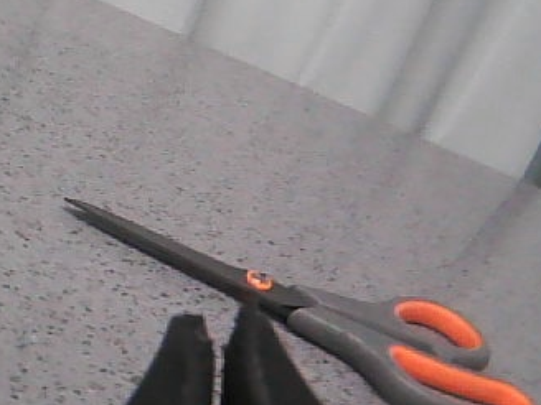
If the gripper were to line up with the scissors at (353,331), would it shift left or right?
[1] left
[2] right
2
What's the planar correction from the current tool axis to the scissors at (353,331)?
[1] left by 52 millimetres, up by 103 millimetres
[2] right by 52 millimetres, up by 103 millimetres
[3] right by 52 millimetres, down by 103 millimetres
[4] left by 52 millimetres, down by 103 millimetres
3
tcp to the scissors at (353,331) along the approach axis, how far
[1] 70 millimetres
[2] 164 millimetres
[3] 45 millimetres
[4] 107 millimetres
2
